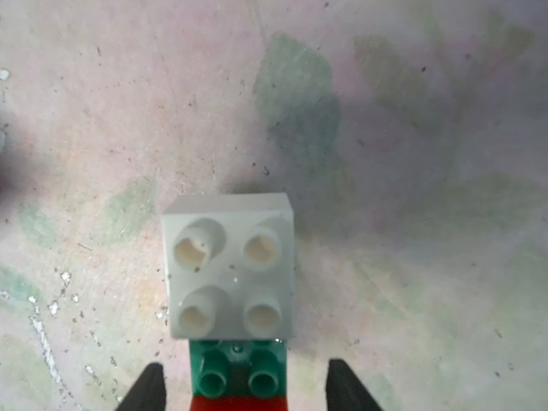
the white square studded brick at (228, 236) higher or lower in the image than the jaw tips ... higher
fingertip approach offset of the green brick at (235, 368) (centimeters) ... 0.9
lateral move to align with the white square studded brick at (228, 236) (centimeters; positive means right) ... -0.3
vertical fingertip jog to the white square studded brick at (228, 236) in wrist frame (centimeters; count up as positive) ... +4.2
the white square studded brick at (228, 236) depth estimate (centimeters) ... 7.8
